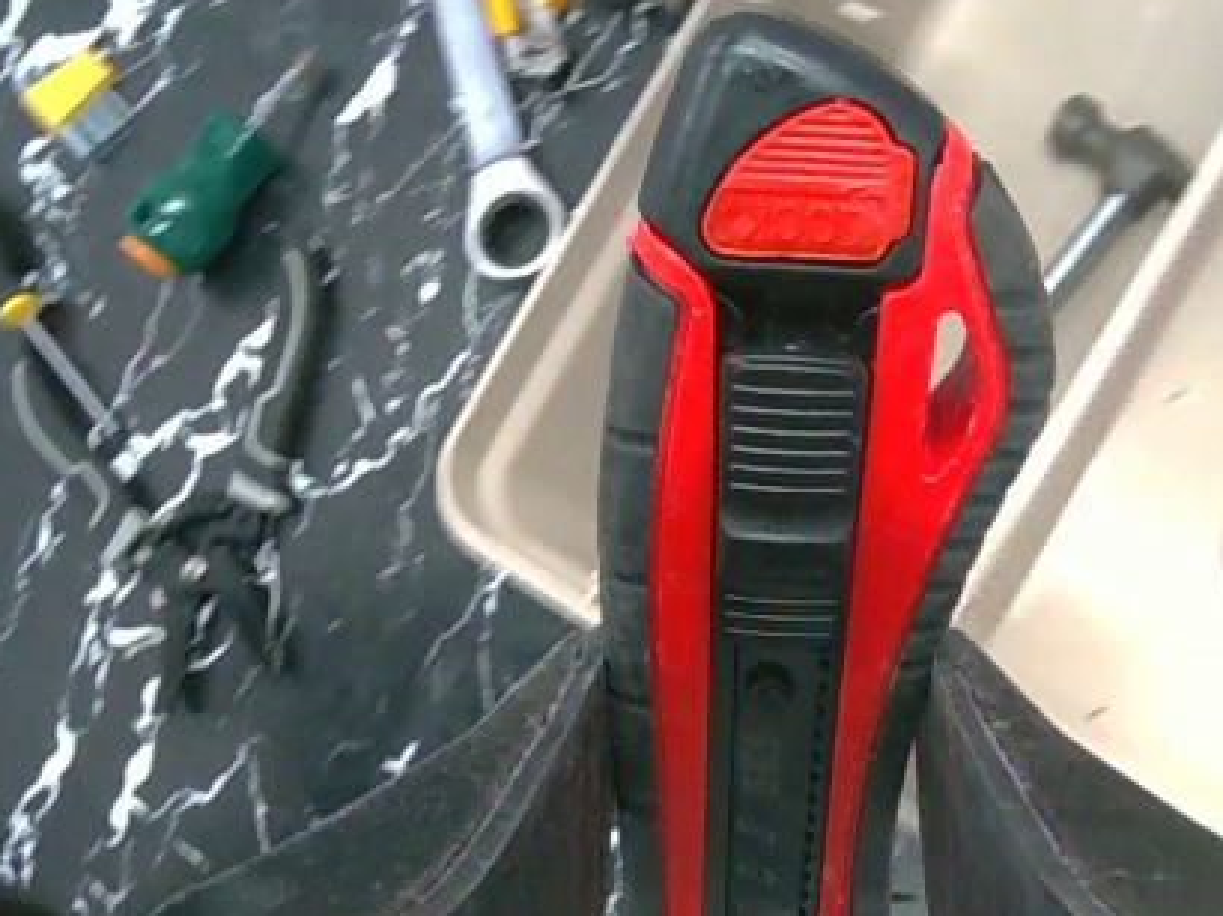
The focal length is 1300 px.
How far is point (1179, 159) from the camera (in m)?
0.388
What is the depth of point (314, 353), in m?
0.459
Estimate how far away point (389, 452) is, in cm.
44.8
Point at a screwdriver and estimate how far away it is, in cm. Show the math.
Pixel: (189, 207)
Endpoints: (140, 261), (315, 86)
Size in the image = √((315 - 140)² + (261 - 86)²) = 247 px
True size ≈ 9.3 cm
Distance = focal length · true size / size in the image = 1300 · 9.3 / 247 = 48.9 cm
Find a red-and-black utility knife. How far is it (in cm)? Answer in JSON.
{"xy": [821, 428], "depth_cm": 11.5}
